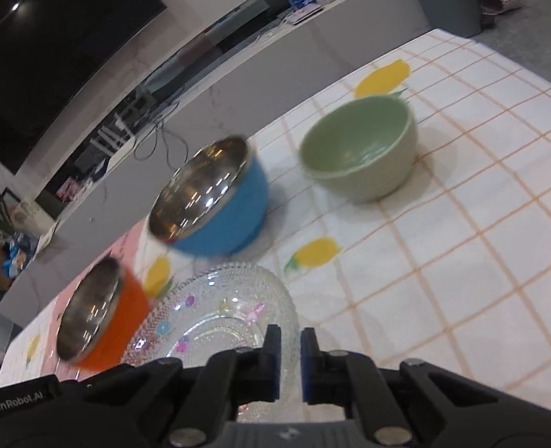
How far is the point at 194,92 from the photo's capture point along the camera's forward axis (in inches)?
56.90

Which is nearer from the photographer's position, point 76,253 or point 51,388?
point 51,388

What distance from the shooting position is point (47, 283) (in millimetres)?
1857

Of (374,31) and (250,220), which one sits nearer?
(250,220)

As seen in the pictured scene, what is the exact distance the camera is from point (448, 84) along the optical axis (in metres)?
0.32

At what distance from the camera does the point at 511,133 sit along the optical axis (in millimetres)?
234

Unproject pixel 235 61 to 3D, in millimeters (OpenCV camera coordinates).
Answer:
(-177, -703, 1401)

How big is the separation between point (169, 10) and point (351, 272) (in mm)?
1576

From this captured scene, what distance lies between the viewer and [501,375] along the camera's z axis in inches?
5.62

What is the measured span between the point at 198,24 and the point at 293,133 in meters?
1.32

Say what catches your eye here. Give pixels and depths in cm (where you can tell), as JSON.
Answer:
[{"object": "blue steel-lined bowl", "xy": [213, 200]}, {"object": "green bowl", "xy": [360, 146], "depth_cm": 29.8}, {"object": "orange steel-lined bowl", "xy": [97, 312]}]

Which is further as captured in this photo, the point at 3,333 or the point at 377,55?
the point at 3,333

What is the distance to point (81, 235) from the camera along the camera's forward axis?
1.69 metres

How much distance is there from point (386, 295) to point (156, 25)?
1625 millimetres

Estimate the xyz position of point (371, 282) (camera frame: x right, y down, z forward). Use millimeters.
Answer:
(66, 40, 232)

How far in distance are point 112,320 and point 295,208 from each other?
20.0 cm

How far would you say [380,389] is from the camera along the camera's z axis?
0.07 metres

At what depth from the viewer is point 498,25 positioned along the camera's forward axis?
104.3 cm
